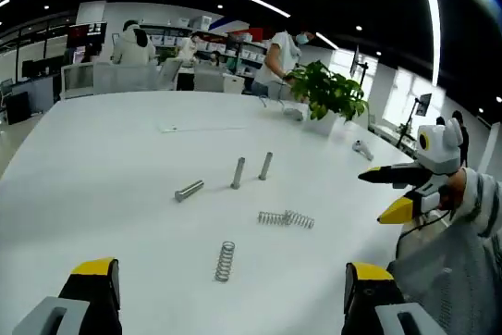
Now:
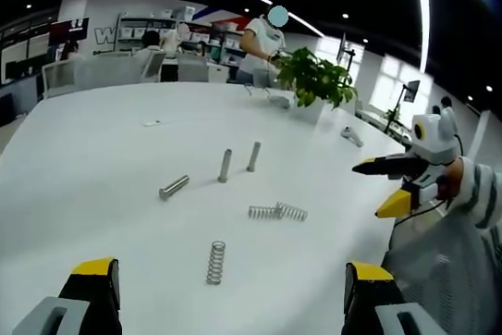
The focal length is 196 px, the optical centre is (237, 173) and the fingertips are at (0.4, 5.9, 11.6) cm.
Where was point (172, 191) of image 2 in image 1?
[186, 194]
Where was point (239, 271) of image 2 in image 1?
[247, 274]
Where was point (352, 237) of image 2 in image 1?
[358, 245]
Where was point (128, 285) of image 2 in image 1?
[134, 283]
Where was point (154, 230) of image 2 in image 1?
[167, 231]
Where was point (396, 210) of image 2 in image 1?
[397, 216]
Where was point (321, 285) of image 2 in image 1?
[326, 292]
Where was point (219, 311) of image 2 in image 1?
[225, 309]
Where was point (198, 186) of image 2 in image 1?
[212, 191]
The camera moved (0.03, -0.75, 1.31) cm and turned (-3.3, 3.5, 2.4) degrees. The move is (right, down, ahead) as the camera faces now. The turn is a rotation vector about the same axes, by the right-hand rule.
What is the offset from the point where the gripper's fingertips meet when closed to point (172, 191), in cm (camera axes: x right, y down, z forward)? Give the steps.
Same point in image 1: (186, 194)
Lens distortion: small
Without the rotation = (186, 194) rotated by (3.3, -3.5, -2.4) degrees = (174, 185)
Shift in y = 185 - 191 = -6 px, too small to triangulate
Depth ~ 28.2 cm
Right of the camera ~ -9.7 cm
Down from the camera ~ 2.6 cm
Offset = (right, down, depth) - fingertips = (-9.7, 2.6, 28.2) - (0.4, 5.9, 11.6) = (-10.1, -3.3, 16.6) cm
Between the fingers? no
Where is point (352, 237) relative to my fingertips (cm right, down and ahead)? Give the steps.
Same point in image 1: (358, 245)
Lens distortion: too large to triangulate
Depth ~ 28.1 cm
Right of the camera ~ 19.8 cm
Down from the camera ~ 10.9 cm
Offset = (right, down, depth) - fingertips = (19.8, 10.9, 28.1) - (0.4, 5.9, 11.6) = (19.4, 5.0, 16.5) cm
Between the fingers? no
